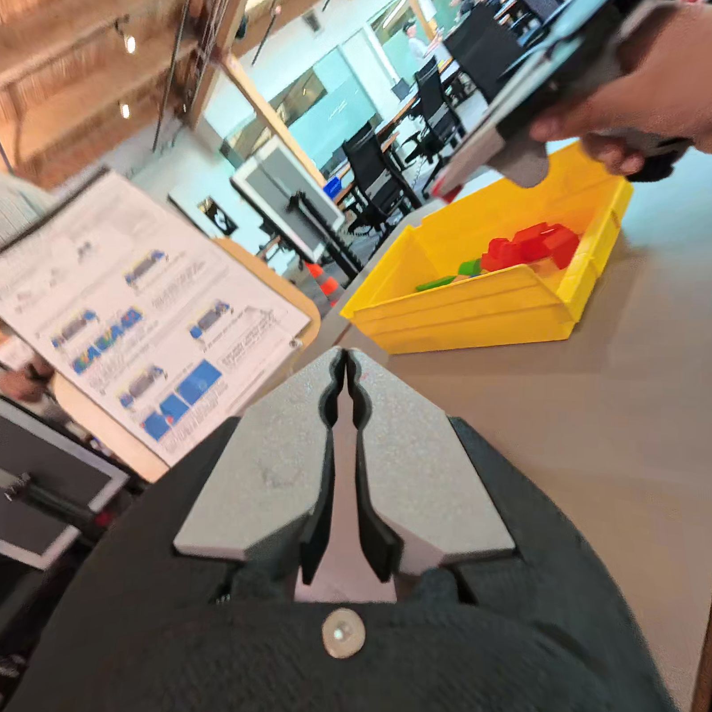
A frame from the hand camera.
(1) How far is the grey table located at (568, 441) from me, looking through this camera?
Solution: 11.0 in.
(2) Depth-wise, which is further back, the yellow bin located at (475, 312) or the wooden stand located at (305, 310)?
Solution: The wooden stand.
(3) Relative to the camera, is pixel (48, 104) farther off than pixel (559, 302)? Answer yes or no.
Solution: Yes.
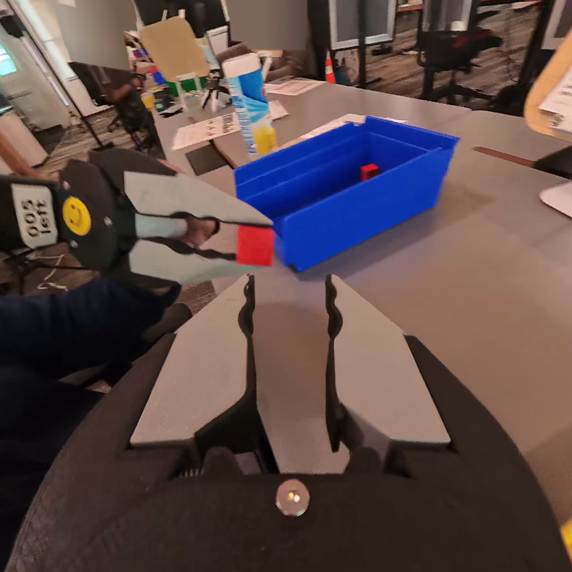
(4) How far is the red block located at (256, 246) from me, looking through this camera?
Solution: 6.4 in.
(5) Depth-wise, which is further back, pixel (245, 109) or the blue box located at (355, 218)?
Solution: Pixel (245, 109).
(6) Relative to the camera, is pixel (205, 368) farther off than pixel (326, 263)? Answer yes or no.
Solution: No.
